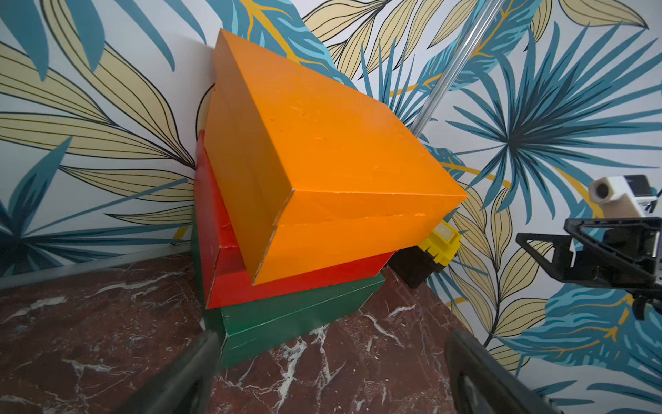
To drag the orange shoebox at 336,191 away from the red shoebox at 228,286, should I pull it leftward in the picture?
no

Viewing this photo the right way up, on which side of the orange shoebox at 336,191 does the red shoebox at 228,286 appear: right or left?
left

